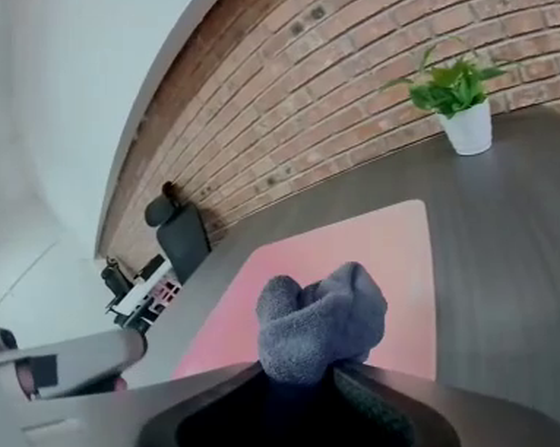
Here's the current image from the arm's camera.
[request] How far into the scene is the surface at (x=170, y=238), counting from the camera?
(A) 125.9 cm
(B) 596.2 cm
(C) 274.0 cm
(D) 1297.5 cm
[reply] A
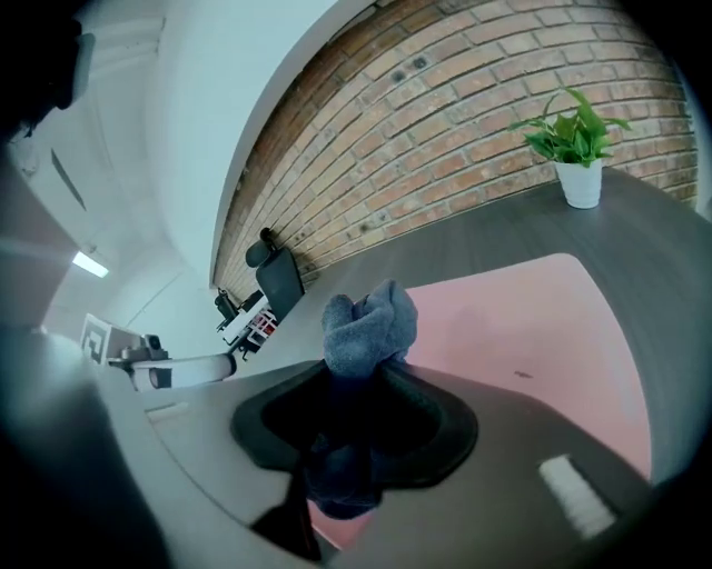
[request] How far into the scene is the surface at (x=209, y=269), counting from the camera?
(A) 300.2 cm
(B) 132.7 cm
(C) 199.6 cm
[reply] C
